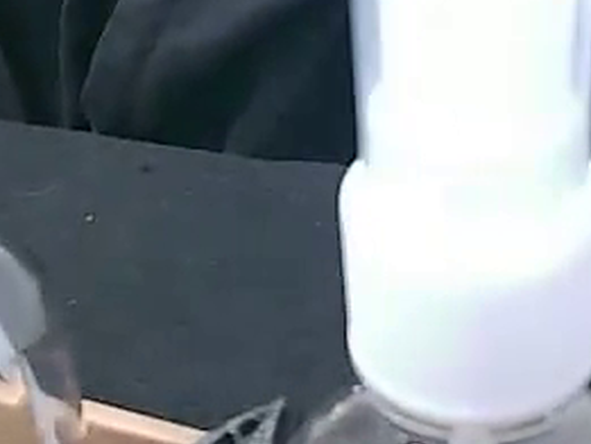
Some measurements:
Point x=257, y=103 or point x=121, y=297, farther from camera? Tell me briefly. The more distant is point x=257, y=103.
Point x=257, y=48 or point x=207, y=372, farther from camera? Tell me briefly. The more distant is point x=257, y=48.
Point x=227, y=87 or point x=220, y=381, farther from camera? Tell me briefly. The more distant is point x=227, y=87.
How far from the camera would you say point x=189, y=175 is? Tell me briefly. I'd estimate 33 centimetres.
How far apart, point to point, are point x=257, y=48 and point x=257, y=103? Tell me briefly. My estimate is 3 centimetres.
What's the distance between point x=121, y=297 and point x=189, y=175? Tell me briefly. The distance is about 7 centimetres.
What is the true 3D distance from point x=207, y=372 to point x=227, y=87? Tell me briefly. Around 32 centimetres, point to point.
